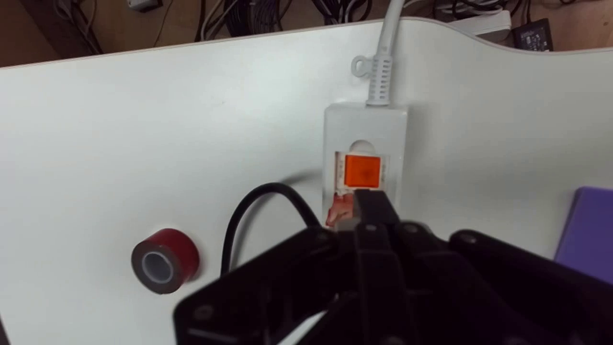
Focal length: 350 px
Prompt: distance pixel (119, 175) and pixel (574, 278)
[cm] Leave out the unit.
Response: 32.3

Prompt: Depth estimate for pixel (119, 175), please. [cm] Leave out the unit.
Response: 31.2

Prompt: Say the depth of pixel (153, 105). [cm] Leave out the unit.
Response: 28.2

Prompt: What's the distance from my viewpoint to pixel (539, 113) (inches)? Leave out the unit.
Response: 8.5

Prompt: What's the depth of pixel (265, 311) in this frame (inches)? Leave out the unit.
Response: 3.5

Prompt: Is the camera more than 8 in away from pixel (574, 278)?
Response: no

